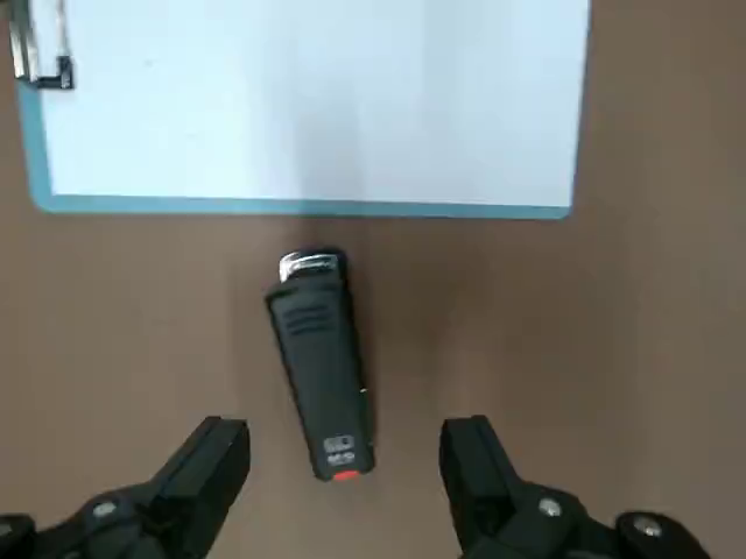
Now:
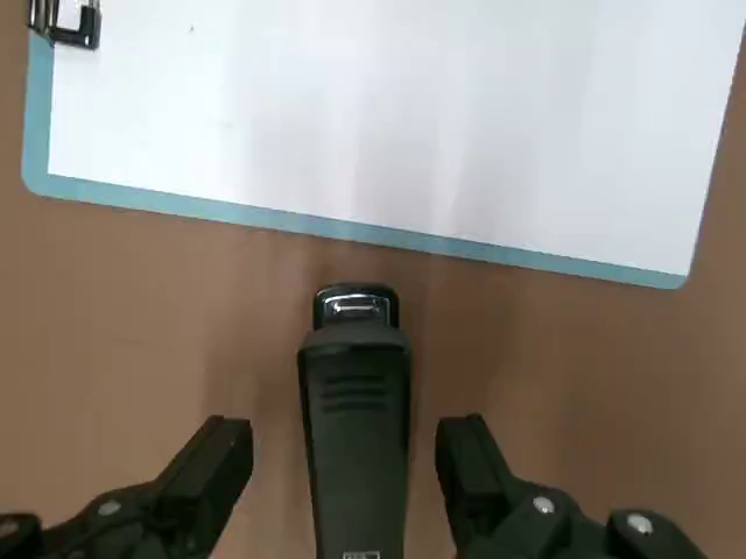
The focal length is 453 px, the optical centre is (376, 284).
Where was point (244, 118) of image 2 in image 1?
[204, 129]
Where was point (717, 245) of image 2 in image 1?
[589, 179]
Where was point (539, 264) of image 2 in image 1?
[452, 213]
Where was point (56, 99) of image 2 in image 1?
[50, 134]
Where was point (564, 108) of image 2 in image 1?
[456, 87]
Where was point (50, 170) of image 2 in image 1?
[57, 191]
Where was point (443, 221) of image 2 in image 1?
[373, 190]
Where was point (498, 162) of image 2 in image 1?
[409, 137]
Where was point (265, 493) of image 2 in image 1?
[268, 417]
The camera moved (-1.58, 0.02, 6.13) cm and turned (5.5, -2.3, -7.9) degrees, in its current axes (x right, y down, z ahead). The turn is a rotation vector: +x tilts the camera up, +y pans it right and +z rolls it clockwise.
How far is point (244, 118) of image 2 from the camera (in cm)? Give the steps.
In image 1: (204, 129)
Lens distortion: small
Corrected for the turn = (204, 129) rotated by (-5.5, 2.3, 7.9) degrees = (248, 158)
Parallax in y = 158 − 118 = 40 px
Pixels from centre = 158 − 284 = -126 px
Depth = (focal length × move down − pixels from centre × move ahead) ÷ parallax = (453 × 0.02 − (-126) × 6.13) ÷ 40 = (9.06 − (-772.38)) ÷ 40 = 781.44 ÷ 40 = 19.5 cm
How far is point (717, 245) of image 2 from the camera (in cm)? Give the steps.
In image 1: (589, 179)
Lens distortion: small
Corrected for the turn = (589, 179) rotated by (-5.5, 2.3, 7.9) degrees = (618, 254)
Parallax in x = 618 − 717 = -99 px
Pixels from centre = 618 − 376 = 242 px
Depth = (focal length × move right − pixels from centre × move ahead) ÷ parallax = (453 × (-1.58) − 242 × 6.13) ÷ (-99) = (-715.74 − 1483.46) ÷ (-99) = -2199.2 ÷ (-99) = 22.2 cm
